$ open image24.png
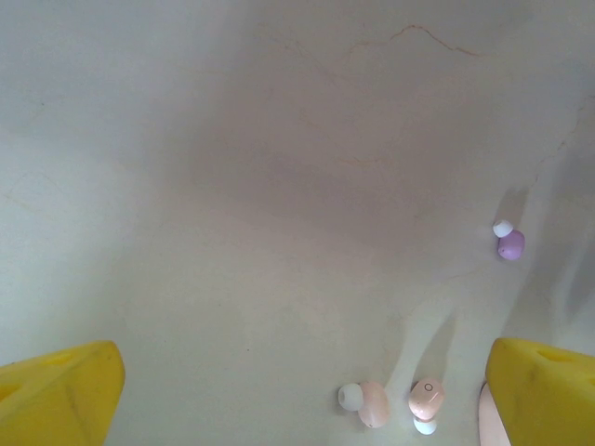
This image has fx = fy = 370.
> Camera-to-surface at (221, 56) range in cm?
approximately 17.1 cm
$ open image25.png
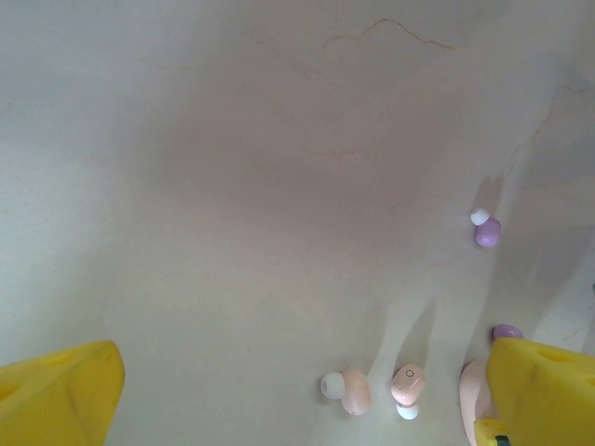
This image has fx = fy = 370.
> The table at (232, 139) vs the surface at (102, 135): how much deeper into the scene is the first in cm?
approximately 2.9 cm
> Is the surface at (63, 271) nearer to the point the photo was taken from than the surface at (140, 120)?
yes
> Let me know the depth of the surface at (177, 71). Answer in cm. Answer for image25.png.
approximately 16.6 cm
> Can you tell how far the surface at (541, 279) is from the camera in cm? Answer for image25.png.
approximately 29.6 cm
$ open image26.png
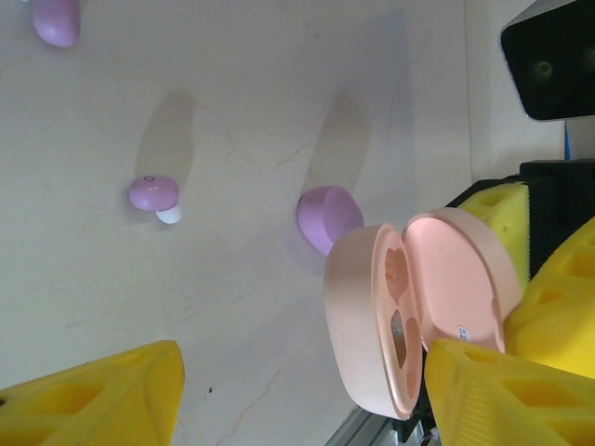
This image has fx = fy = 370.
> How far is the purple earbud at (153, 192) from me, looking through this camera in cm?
approximately 15.4 cm
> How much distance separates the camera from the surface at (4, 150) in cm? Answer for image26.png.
approximately 12.5 cm
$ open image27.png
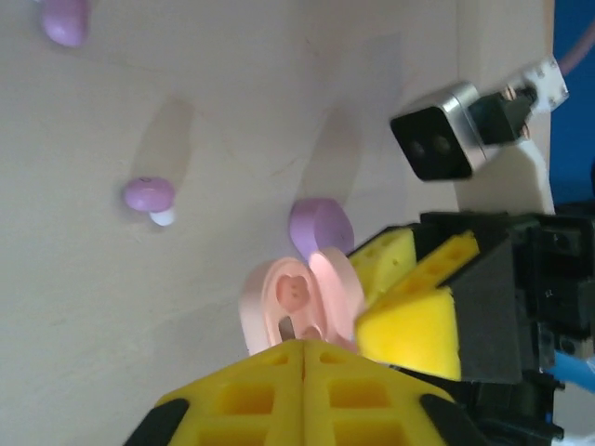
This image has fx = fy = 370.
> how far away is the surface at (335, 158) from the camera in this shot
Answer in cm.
approximately 30.0 cm
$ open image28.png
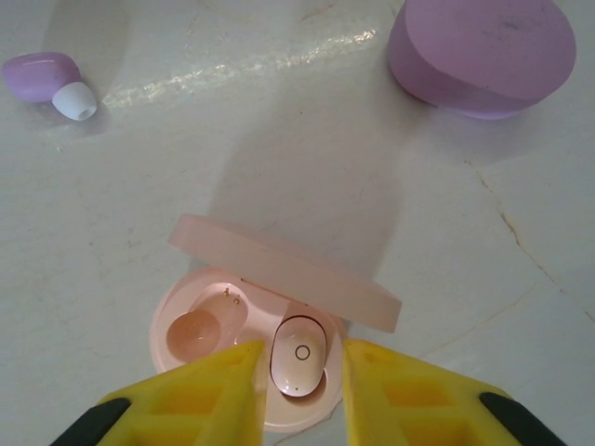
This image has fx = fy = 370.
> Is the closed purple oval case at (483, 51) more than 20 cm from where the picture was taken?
no
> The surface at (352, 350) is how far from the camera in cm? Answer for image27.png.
approximately 14.0 cm
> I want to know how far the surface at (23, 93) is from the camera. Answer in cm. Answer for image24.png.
approximately 13.1 cm
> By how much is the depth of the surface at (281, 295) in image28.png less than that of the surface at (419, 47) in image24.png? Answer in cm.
13.5 cm
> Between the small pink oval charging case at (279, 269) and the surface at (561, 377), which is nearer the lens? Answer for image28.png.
the small pink oval charging case at (279, 269)
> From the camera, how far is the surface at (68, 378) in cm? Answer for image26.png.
approximately 7.2 cm
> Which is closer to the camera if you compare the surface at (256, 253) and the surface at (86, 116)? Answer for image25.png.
the surface at (86, 116)
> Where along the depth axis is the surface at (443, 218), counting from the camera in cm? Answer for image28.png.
approximately 13.3 cm
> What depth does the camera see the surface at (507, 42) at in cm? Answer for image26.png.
approximately 13.7 cm
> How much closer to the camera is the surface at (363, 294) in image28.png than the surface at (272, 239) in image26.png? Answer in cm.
15.8 cm
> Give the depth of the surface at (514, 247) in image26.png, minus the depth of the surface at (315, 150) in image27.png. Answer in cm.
-14.1 cm
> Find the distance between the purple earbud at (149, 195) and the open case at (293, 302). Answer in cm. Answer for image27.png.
approximately 7.6 cm
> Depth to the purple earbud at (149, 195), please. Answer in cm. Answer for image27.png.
approximately 15.5 cm
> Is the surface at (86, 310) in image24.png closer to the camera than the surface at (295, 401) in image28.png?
no
